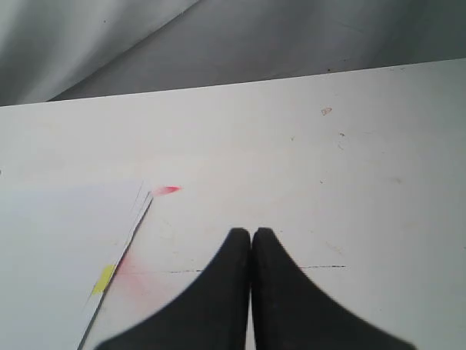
Q1. Give the depth of the paper at <57, 261> relative to the camera. Report lengths in meters. No need to be exact.
A1. 0.37 m

Q2. how far left-right is the paper at <57, 261> relative to the hand
Report lengths in meters. No need to be exact.
A2. Left 0.18 m

